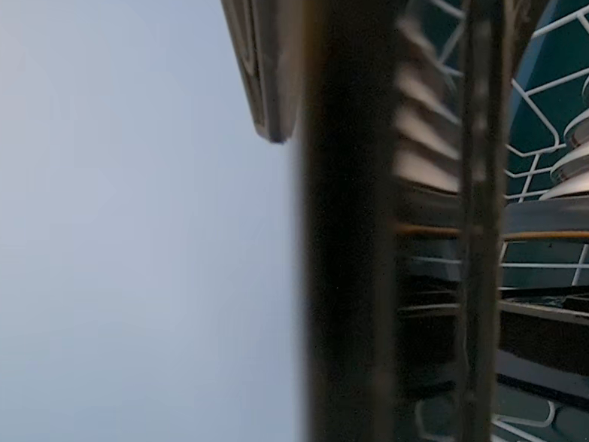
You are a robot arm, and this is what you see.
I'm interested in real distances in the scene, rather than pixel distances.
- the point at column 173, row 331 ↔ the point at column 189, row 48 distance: 24.5 centimeters.
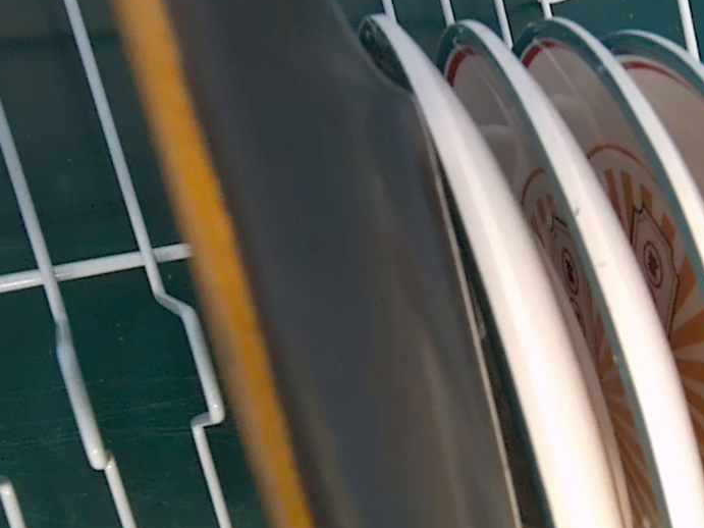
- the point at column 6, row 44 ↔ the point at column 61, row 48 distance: 1.4 centimeters.
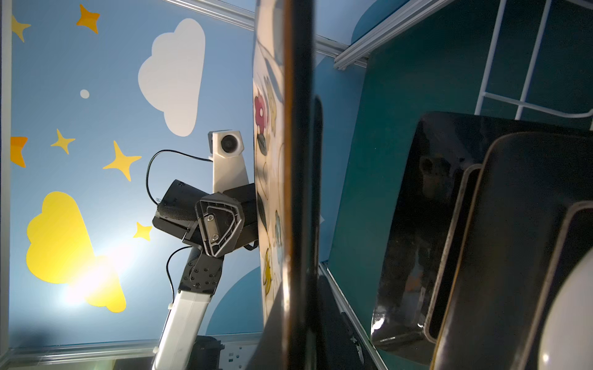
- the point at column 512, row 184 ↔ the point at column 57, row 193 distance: 93.7 centimeters.
